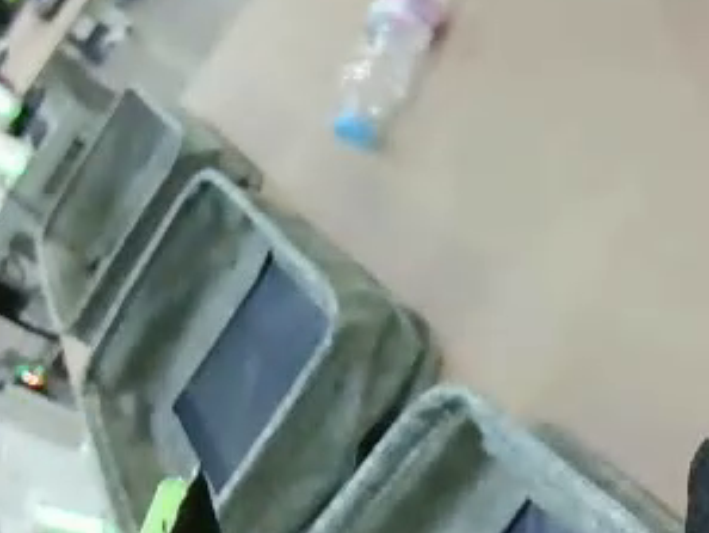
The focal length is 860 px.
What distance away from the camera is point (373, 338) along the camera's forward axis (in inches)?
18.90

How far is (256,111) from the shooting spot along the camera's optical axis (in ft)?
3.23

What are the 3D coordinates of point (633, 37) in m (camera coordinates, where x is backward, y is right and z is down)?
(-0.516, 0.174, -0.144)

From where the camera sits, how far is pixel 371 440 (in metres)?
0.49

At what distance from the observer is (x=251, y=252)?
718 mm

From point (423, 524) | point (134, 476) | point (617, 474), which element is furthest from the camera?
point (134, 476)

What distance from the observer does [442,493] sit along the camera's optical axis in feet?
1.47

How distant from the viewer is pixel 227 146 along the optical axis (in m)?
0.95

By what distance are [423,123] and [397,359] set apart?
0.849 feet

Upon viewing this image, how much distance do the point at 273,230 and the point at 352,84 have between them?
199 millimetres

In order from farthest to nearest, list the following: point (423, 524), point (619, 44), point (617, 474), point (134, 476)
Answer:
point (134, 476)
point (619, 44)
point (423, 524)
point (617, 474)

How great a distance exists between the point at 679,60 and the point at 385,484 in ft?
0.96

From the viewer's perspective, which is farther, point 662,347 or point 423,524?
point 423,524

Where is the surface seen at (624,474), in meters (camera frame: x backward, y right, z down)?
(-0.383, 0.124, 0.097)

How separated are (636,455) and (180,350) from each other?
1.429 ft

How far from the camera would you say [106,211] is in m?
1.01

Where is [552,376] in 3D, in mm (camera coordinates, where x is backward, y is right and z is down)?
(-464, 107, 60)

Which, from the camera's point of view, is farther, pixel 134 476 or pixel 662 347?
pixel 134 476

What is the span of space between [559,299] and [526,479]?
115 mm

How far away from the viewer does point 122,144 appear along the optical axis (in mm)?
975

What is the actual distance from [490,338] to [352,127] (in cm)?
25.5

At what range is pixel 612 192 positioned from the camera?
48.1 centimetres
